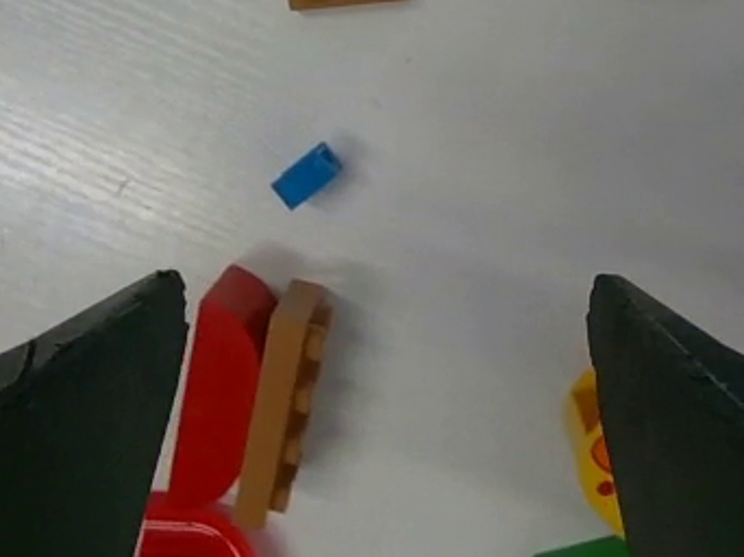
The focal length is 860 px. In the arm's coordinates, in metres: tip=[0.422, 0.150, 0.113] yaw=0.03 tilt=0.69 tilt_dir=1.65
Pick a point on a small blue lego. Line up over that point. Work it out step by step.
Small blue lego: at (316, 170)
Spot straight below the gripper: (413, 186)
Offset right in the image ≈ -0.026 m
Offset up in the image ≈ 0.007 m
Image right, in the arm's axes = (cos(yaw), sin(yaw)) = (cos(0.03), sin(0.03)) = (1.000, 0.030)
Image up, in the arm's axes = (-sin(yaw), cos(yaw)) = (-0.030, 1.000)
Move = offset right × image right + offset up × image up = -0.026 × (1.000, 0.030) + 0.007 × (-0.030, 1.000) = (-0.026, 0.006) m
New position = tip + move = (0.422, 0.150) + (-0.026, 0.006) = (0.396, 0.156) m
Length of the move = √((-0.026)² + 0.006²) = 0.027 m
Lined up already (within 0.02 m)? 0.027 ≥ 0.02, so no
